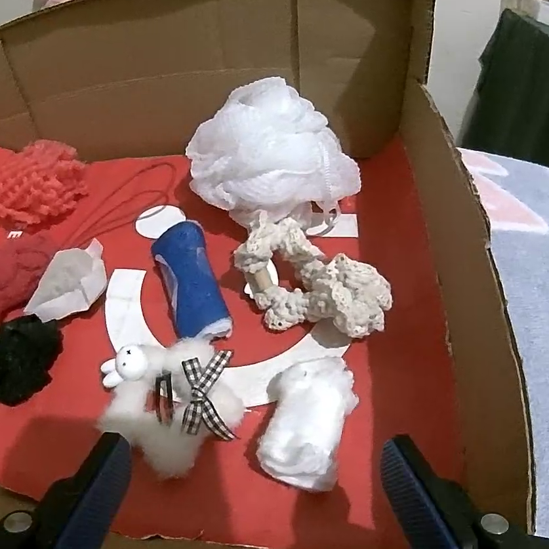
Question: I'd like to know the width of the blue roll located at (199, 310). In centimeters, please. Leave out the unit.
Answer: 2.4

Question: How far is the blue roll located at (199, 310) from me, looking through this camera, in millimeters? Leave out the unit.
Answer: 185

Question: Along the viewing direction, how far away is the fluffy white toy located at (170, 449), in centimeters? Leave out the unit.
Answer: 15.3

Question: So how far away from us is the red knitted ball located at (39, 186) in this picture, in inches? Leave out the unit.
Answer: 8.8

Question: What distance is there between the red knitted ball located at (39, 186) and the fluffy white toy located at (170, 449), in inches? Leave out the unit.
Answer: 7.4

